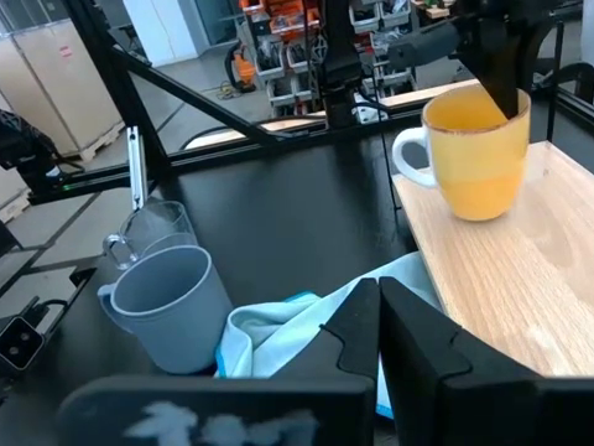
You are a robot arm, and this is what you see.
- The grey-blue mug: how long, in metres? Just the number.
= 0.112
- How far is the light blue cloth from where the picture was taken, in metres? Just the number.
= 0.359
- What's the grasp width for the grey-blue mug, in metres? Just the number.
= 0.077
